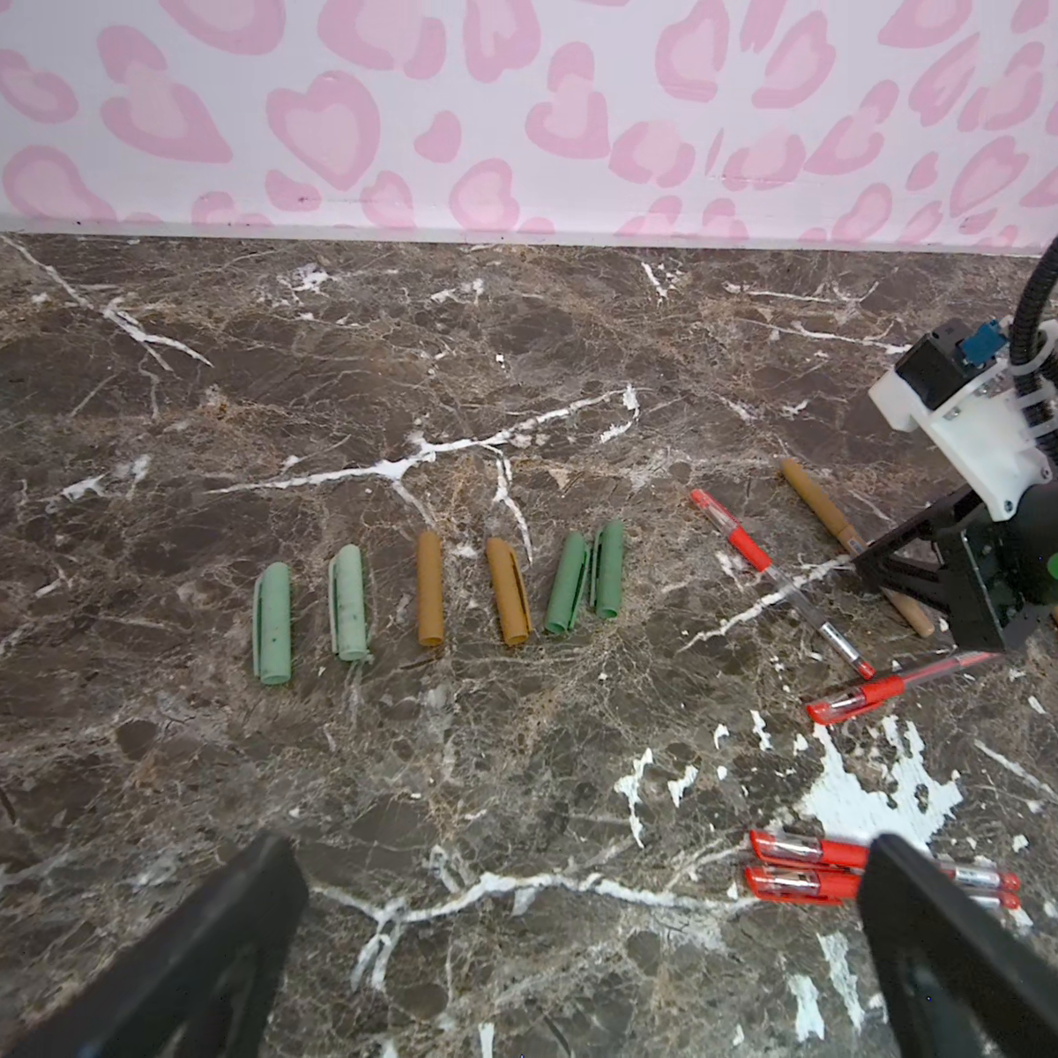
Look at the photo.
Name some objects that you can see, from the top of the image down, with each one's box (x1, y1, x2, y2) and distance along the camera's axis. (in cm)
1. light green pen barrel: [594, 519, 624, 619], 35.1 cm
2. brown pen barrel: [416, 531, 445, 648], 31.9 cm
3. light green pen barrel: [545, 532, 591, 636], 33.3 cm
4. brown pen barrel: [486, 537, 531, 646], 33.1 cm
5. light green pen cap: [328, 544, 372, 662], 30.9 cm
6. light green pen barrel: [253, 563, 292, 685], 29.6 cm
7. red pen: [806, 652, 999, 726], 34.4 cm
8. red pen: [749, 830, 1021, 892], 29.6 cm
9. red pen: [745, 864, 1021, 910], 28.7 cm

